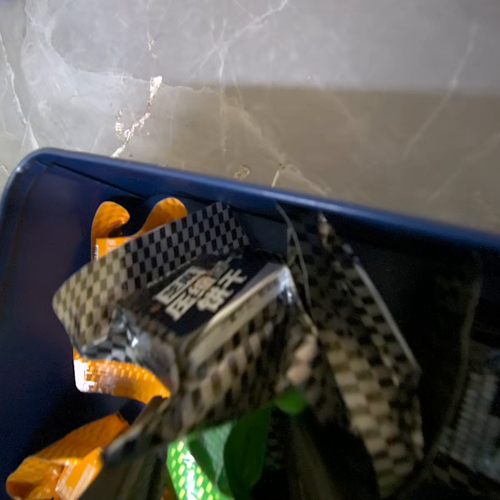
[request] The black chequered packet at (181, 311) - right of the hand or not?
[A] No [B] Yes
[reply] A
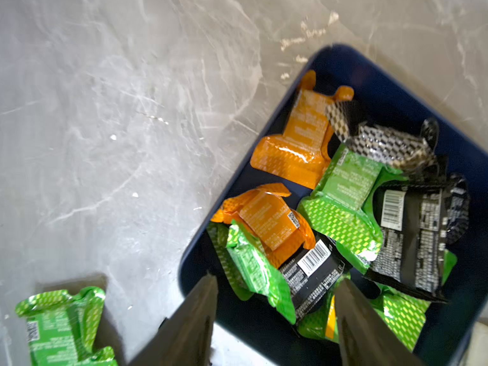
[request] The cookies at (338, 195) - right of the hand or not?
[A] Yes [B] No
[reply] A
